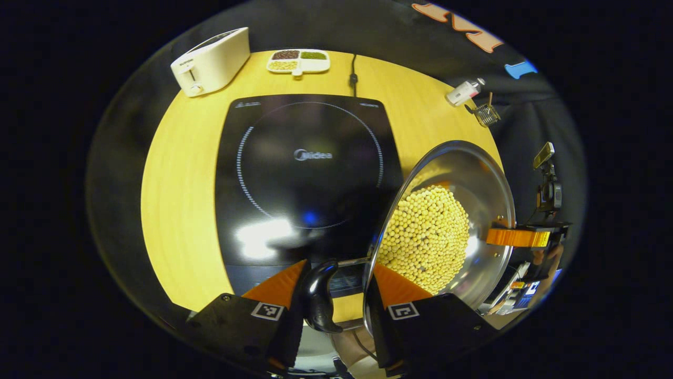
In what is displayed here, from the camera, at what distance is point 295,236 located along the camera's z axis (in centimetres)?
19.7

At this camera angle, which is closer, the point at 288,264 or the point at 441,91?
the point at 288,264

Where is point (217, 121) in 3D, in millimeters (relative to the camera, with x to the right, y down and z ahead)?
(-221, -149, 228)

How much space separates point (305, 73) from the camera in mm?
295

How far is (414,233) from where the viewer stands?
0.18 meters

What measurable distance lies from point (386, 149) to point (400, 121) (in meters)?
0.14

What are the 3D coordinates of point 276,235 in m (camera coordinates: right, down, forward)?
(-0.074, 0.060, 0.191)

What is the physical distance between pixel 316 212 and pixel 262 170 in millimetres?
93

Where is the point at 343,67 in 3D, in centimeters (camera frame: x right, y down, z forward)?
(1.7, -37.5, 32.6)

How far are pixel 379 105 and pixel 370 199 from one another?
0.668 feet

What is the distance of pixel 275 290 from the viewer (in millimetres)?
86

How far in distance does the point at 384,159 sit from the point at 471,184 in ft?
0.46

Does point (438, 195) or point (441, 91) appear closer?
point (438, 195)

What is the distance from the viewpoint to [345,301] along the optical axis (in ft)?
0.78

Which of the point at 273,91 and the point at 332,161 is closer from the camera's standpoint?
the point at 332,161

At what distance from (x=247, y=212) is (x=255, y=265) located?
78 millimetres

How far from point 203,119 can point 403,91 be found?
489 millimetres

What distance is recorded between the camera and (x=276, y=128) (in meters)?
0.21

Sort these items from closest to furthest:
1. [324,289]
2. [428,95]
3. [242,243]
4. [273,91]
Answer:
1. [324,289]
2. [242,243]
3. [273,91]
4. [428,95]

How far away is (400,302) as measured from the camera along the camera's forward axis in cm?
6.9

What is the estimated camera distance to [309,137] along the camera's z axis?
220 mm

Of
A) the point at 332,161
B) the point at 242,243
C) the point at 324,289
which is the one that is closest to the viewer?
the point at 324,289

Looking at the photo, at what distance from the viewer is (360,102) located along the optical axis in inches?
10.07
